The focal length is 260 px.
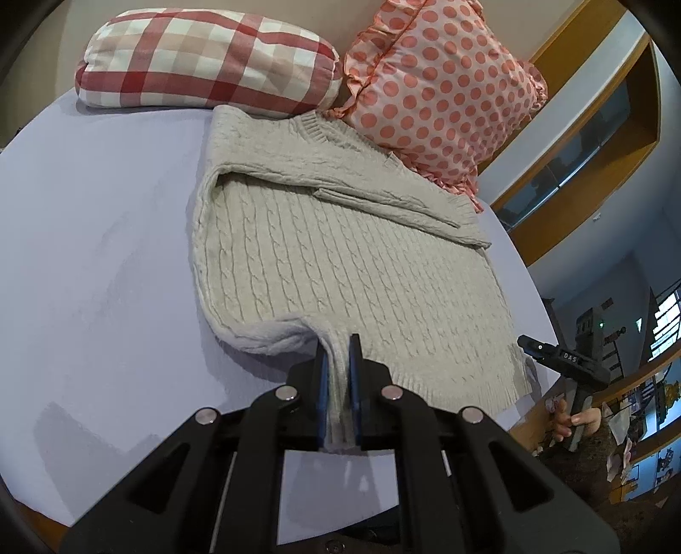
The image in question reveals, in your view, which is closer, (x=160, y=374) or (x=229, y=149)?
(x=160, y=374)

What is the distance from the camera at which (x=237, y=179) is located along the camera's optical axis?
0.762 feet

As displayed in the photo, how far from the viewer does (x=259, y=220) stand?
0.713 ft

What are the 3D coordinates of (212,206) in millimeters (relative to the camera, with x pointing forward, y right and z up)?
(198, -108, 63)

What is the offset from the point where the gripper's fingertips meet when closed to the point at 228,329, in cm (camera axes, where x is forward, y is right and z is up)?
(1.3, -6.5, 0.6)

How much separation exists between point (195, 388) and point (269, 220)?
0.502ft

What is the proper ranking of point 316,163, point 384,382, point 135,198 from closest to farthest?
1. point 384,382
2. point 135,198
3. point 316,163

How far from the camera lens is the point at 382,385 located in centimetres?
8.6

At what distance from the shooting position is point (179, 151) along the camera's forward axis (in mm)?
217

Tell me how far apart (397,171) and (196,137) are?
0.344 metres

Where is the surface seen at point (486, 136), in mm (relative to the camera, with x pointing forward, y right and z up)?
(474, 343, 336)

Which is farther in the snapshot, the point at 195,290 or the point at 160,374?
the point at 195,290

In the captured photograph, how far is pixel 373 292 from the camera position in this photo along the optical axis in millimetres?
241

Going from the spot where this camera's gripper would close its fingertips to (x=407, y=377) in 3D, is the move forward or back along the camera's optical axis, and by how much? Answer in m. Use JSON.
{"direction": "forward", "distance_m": 0.063}

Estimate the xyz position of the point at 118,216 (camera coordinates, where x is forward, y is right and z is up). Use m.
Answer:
(0.149, -0.176, 0.051)

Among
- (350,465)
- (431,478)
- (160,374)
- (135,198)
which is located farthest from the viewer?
(135,198)

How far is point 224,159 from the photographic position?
0.218 m

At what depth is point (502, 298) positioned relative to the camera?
397 millimetres

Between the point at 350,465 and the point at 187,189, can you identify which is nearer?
the point at 350,465

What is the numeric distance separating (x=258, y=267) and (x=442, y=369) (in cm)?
19.0

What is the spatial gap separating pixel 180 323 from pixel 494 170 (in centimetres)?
91.5

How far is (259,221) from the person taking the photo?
0.711 ft

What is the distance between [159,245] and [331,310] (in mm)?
143

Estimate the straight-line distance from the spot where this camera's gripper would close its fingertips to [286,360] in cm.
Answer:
5.0

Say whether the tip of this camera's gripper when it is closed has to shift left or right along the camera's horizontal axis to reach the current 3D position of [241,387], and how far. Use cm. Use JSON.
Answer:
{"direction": "left", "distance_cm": 5.8}

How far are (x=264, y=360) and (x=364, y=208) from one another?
21.8cm

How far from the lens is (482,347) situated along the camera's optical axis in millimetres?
286
